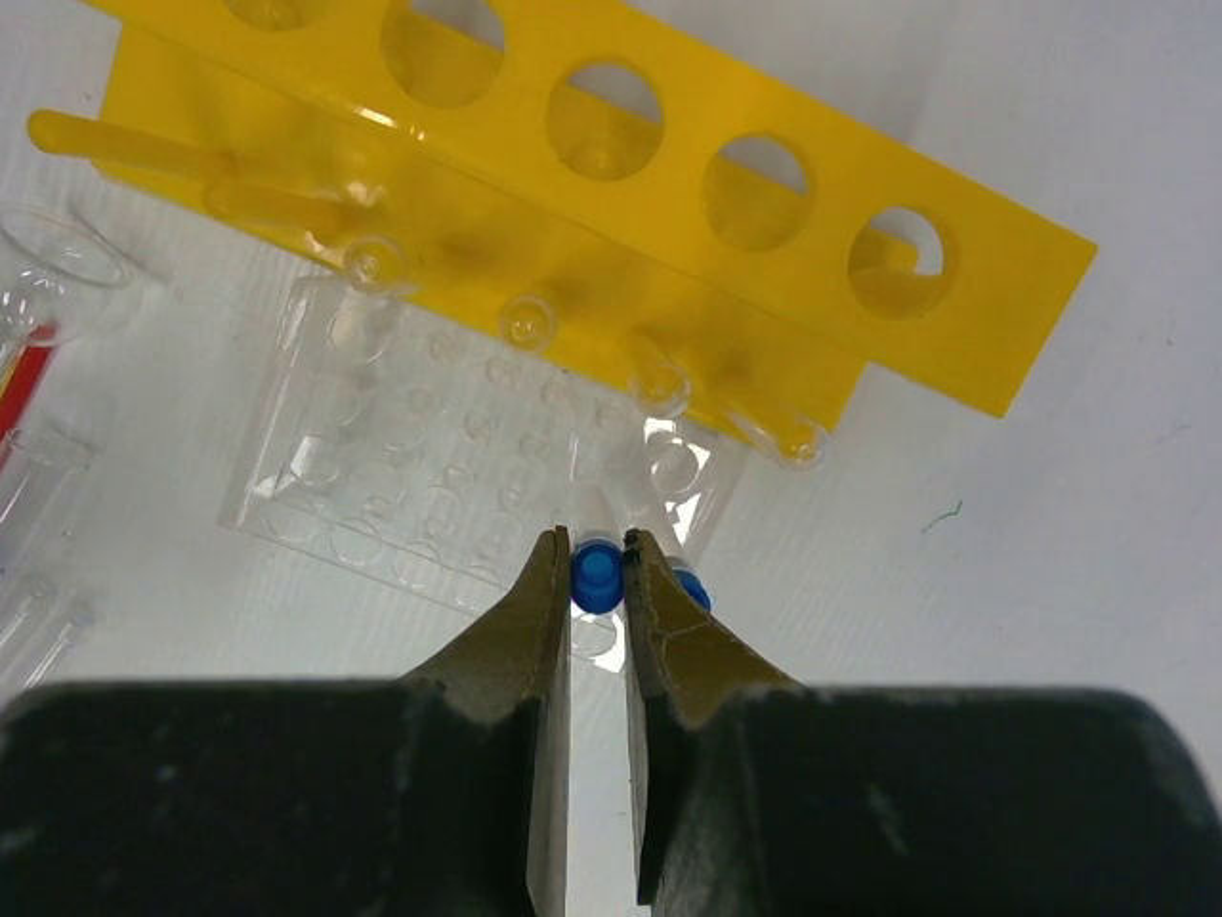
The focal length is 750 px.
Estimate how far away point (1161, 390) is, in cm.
25.1
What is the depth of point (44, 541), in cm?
24.5
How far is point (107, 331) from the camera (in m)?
0.229
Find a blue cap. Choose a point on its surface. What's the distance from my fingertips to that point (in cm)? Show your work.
Where the fingertips would meet: at (601, 545), depth ≈ 14.9 cm
Blue cap: at (596, 558), depth ≈ 13.5 cm
Ahead = object depth - fingertip depth = 13.5 - 14.9 = -1.4 cm
Right of the fingertips ≈ -0.1 cm
Down from the fingertips ≈ 0.1 cm
Distance = √(ahead² + right² + down²) = √((-1.4)² + (-0.1)² + 0.1²) = 1.4 cm
